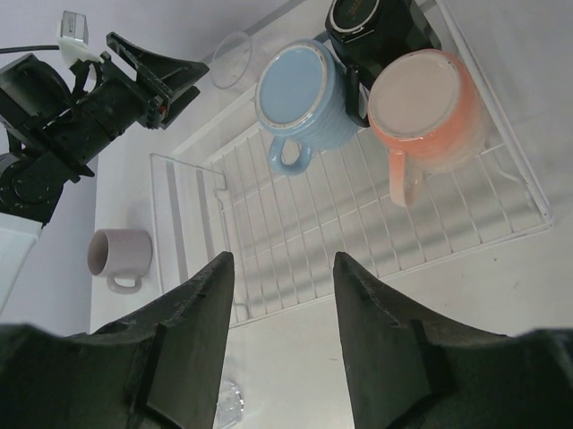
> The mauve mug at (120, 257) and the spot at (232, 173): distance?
26.9 centimetres.
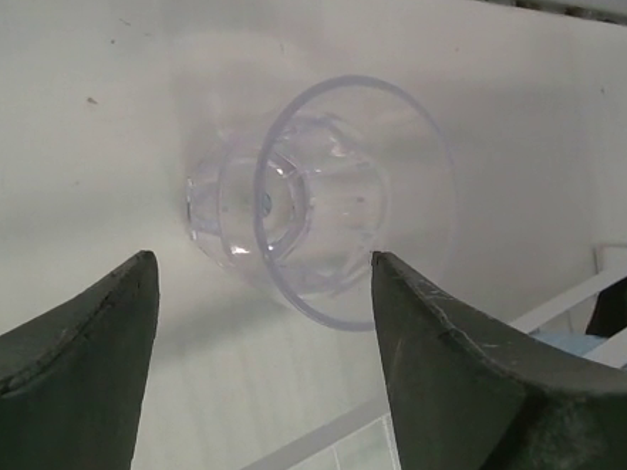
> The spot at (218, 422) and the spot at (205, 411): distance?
0.9 centimetres.
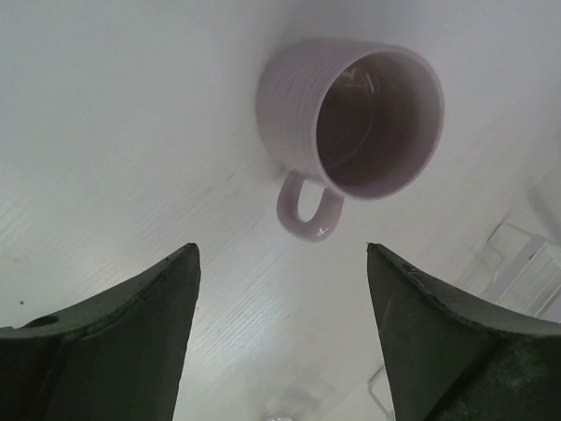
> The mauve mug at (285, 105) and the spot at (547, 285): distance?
49.3 centimetres.
